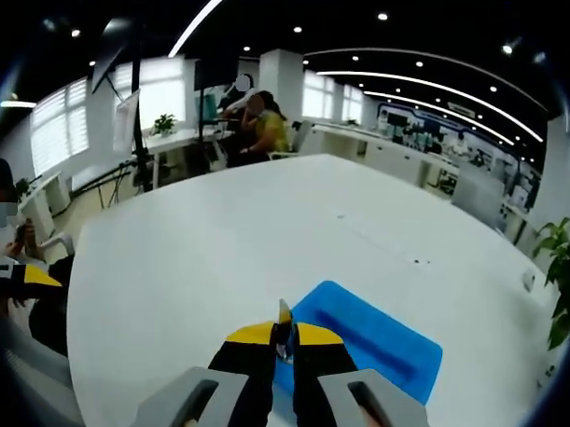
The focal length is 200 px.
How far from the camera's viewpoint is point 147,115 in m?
2.90

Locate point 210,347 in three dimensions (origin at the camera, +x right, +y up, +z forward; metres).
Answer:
(-0.084, -0.149, 0.173)

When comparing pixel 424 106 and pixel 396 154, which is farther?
pixel 424 106

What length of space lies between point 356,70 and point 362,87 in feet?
4.39

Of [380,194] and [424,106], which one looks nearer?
[380,194]

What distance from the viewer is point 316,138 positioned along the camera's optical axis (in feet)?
9.37

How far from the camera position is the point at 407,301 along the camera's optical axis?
0.24 metres

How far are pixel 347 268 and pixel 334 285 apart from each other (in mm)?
110

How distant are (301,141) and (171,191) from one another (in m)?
1.65

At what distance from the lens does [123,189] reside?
144.5 centimetres

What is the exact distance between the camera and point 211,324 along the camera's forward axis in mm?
199

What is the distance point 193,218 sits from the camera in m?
0.41

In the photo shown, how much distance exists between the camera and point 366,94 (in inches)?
204.58

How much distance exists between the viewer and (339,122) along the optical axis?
533.4 cm

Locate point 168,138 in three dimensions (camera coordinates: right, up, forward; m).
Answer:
(-1.383, 0.923, 1.941)

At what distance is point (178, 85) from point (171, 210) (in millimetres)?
4226

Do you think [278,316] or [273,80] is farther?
[273,80]

